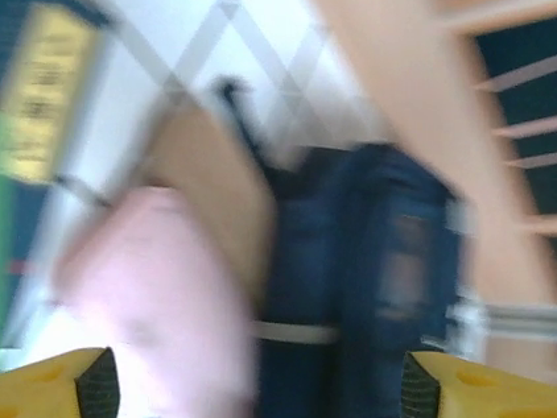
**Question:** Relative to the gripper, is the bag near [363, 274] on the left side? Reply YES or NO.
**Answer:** NO

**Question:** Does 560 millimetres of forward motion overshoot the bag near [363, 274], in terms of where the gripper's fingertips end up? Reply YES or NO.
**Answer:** YES

